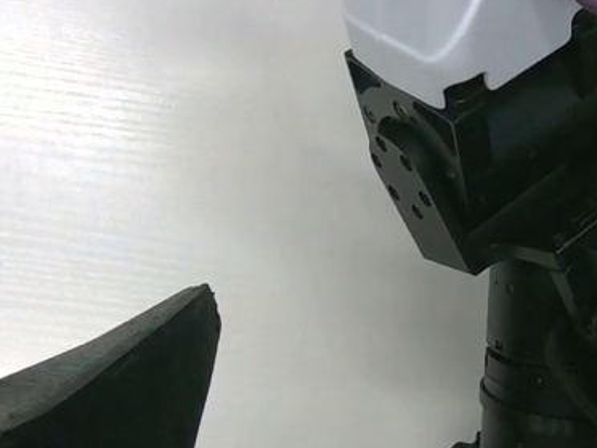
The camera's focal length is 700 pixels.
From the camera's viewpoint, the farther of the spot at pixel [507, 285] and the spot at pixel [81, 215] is the spot at pixel [81, 215].
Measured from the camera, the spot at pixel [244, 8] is 39 cm away.
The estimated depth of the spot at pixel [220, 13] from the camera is 38 cm.
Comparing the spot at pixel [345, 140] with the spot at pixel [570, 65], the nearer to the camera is the spot at pixel [570, 65].
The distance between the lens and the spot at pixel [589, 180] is 22 cm.
